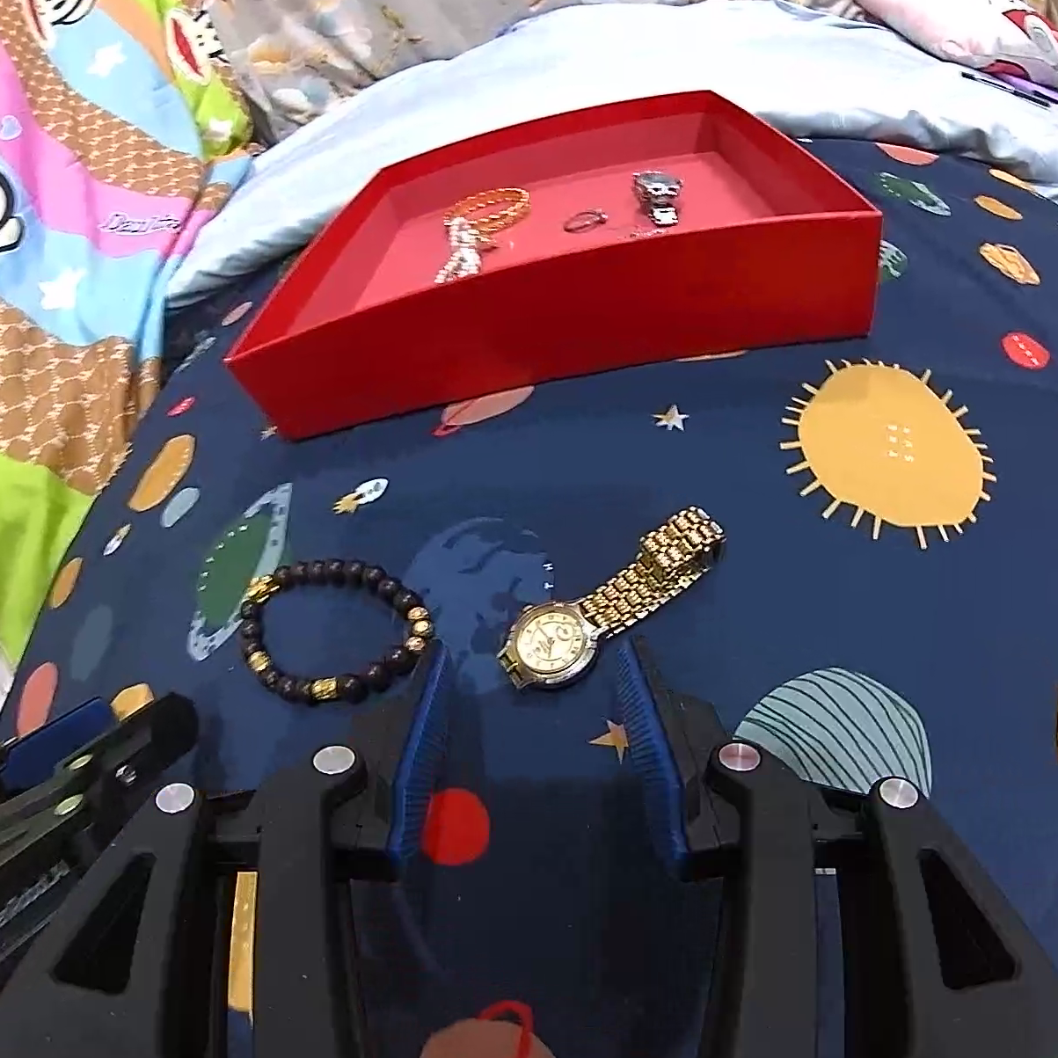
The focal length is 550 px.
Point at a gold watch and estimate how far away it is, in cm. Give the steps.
Position in the image: (553, 643)
Opposite edges: (506, 672), (723, 532)
Apparent span = √((723 − 506)² + (672 − 532)²) = 258 px
Real span ≈ 6.3 cm
Distance from the camera = focal length × real span ÷ apparent span = 550 × 6.3 ÷ 258 = 13.4 cm
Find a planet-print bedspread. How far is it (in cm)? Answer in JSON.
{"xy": [973, 583], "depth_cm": 10.6}
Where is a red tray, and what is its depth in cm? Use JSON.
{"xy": [768, 253], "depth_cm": 14.1}
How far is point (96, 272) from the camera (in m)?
0.389
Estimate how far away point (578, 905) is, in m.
0.097
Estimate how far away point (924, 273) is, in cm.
17.3
